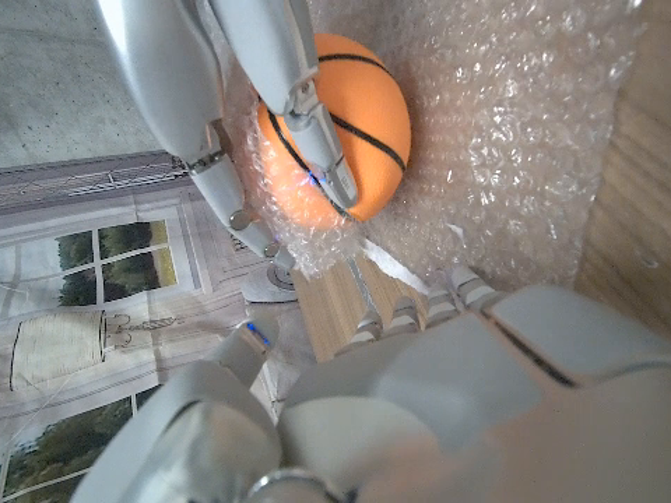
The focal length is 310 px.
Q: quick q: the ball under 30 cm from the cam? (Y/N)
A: Y.
